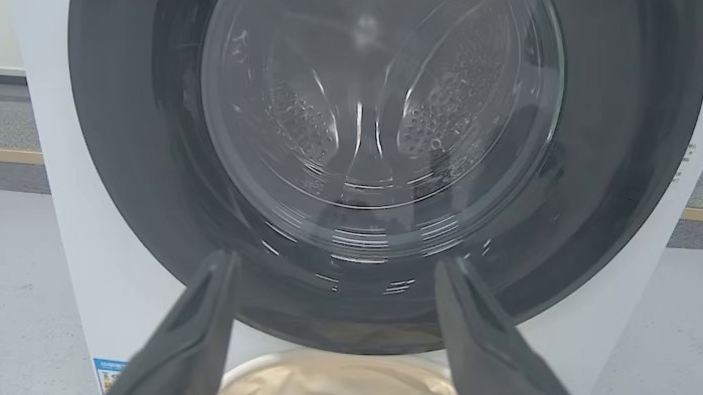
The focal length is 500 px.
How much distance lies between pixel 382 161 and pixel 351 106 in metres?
0.06

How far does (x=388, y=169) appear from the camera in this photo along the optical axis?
468 millimetres

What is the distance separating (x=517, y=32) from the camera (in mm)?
386

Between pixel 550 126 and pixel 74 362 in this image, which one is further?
pixel 74 362

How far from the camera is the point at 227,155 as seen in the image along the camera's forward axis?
1.493 feet

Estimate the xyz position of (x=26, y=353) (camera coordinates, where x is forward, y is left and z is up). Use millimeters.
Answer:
(779, 523, -252)

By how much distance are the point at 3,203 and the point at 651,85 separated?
1.31 m

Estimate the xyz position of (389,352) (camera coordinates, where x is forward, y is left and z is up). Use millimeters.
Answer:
(505, -40, -161)

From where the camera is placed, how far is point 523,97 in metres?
0.41

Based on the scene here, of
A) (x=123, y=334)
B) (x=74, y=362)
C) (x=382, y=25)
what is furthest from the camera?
(x=74, y=362)

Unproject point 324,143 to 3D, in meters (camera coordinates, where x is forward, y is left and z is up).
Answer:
(0.458, 0.025, 0.050)

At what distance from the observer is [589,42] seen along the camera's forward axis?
365 mm

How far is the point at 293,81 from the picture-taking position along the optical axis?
0.43m

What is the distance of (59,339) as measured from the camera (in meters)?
0.81

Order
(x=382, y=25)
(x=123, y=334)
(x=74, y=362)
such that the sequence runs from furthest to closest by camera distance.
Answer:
(x=74, y=362)
(x=123, y=334)
(x=382, y=25)

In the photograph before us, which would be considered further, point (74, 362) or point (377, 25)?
point (74, 362)

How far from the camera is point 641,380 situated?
2.612 ft

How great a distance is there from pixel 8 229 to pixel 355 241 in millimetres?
946

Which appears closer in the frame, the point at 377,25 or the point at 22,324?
the point at 377,25

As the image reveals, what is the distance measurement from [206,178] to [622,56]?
1.157 ft

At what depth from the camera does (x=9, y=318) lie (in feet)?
2.76

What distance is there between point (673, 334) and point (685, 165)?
2.041ft

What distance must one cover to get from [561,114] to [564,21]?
0.07 meters
